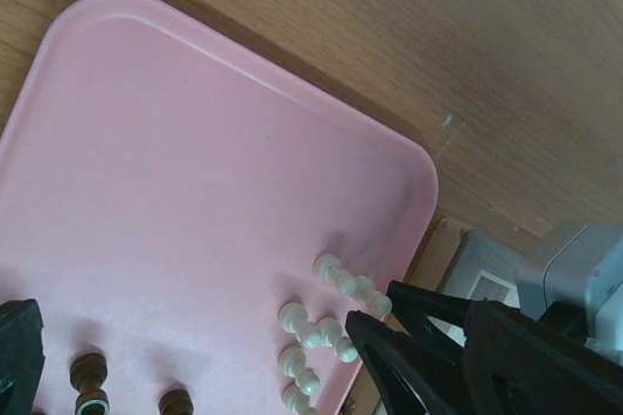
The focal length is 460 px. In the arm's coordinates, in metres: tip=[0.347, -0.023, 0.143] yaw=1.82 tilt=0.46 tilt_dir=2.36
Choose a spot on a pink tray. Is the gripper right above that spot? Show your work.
Pink tray: pixel (169, 184)
Where the gripper would land: (146, 187)
Offset right in the picture ~ 0.010 m
Offset up in the picture ~ 0.000 m
Picture right, in the arm's axes = (cos(yaw), sin(yaw)) = (cos(1.82), sin(1.82)) = (-0.247, 0.969)
Picture up, in the arm's axes = (-sin(yaw), cos(yaw)) = (-0.969, -0.247)
Move = offset right * picture right + offset up * picture up = 0.010 * (-0.247, 0.969) + 0.000 * (-0.969, -0.247) = (-0.002, 0.010) m
Target = tip + move = (0.347, -0.023) + (-0.002, 0.010) = (0.345, -0.013) m
Distance to move = sqrt((-0.002)**2 + 0.010**2) = 0.010 m
Lined up (within 0.02 m)? 0.010 < 0.02, so yes
